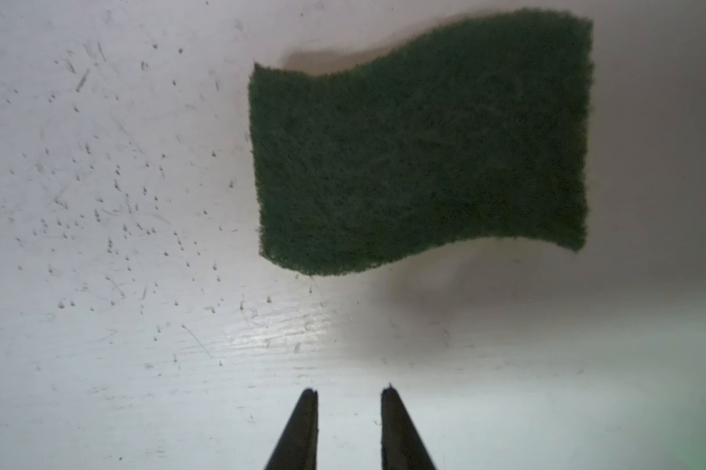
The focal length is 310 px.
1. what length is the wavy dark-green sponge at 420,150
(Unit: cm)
It comes to about 10.7 cm.
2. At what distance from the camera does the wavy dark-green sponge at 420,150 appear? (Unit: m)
Estimated at 0.100 m.
